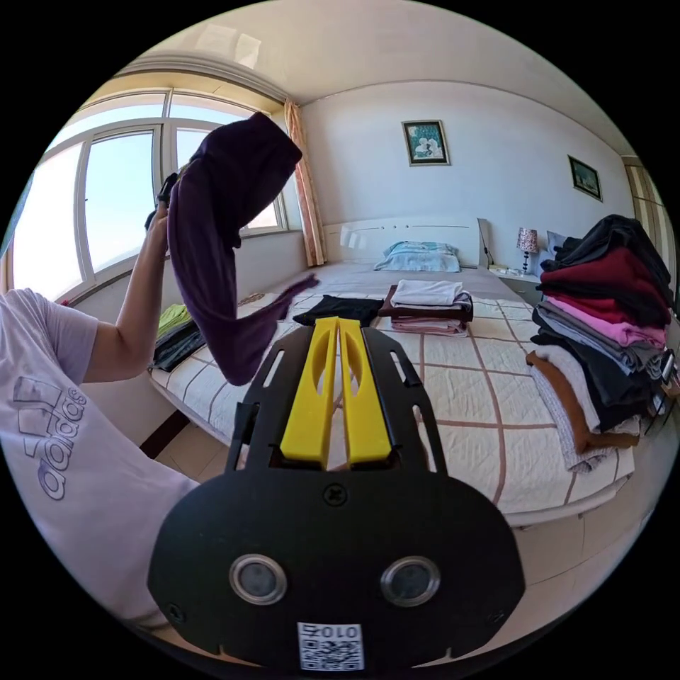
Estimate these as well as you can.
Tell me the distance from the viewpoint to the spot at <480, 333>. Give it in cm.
about 61.5cm
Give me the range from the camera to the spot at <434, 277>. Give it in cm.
about 139.6cm
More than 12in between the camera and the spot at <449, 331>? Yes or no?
yes
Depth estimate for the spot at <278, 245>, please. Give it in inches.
about 70.2in
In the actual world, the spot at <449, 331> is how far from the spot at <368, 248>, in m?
about 1.892m
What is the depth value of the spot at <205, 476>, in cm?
about 83.1cm
